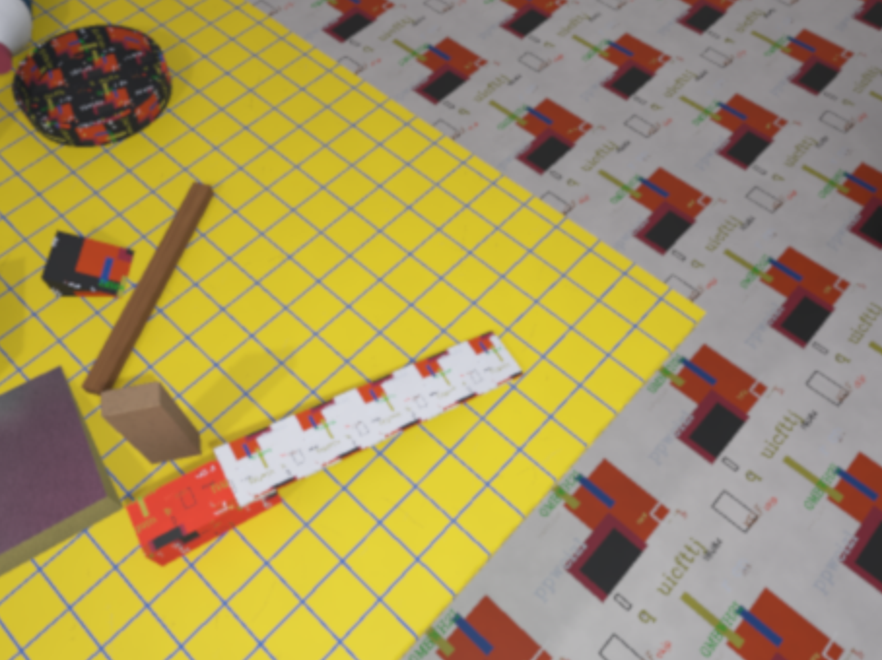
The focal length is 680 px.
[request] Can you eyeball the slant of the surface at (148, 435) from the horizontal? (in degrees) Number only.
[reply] 90
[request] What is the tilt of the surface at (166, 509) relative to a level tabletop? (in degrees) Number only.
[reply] 0
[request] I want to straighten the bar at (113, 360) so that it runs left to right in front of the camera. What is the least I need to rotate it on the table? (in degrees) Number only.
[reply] 76
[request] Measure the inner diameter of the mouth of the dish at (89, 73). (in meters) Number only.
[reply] 0.142
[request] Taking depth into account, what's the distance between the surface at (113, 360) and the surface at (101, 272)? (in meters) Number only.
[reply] 0.092
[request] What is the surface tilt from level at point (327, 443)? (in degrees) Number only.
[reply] 9
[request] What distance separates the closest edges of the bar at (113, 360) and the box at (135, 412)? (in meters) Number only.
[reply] 0.057
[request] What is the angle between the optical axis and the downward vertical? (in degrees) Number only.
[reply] 31
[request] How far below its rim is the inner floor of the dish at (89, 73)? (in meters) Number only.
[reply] 0.024
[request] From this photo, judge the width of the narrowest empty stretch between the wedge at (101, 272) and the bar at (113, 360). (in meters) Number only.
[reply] 0.014
